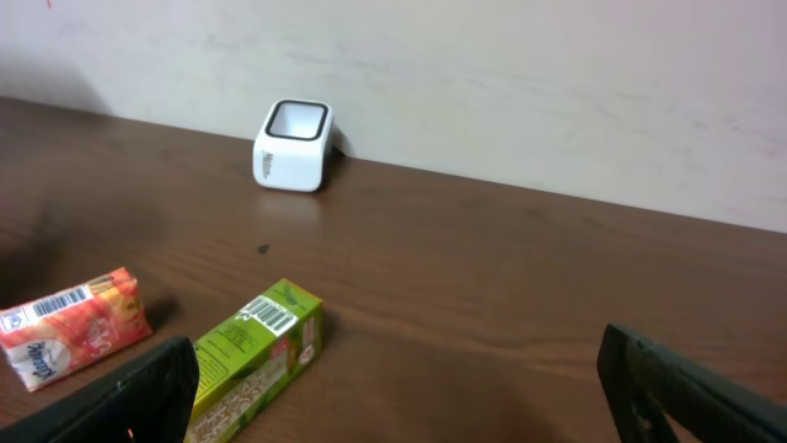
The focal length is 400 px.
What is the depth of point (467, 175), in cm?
58.4
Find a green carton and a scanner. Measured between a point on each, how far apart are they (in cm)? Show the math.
Green carton: at (251, 357), depth ≈ 21.7 cm
Scanner: at (293, 145), depth ≈ 47.6 cm
Offset in the image plane ≈ 16.8 cm
Depth offset = 47.6 − 21.7 = 25.9 cm
Distance = √(offset in the image plane² + depth offset²) = √(16.8² + 25.9²) = 30.9 cm
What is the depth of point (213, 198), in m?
0.471
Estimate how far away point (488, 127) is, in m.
0.544
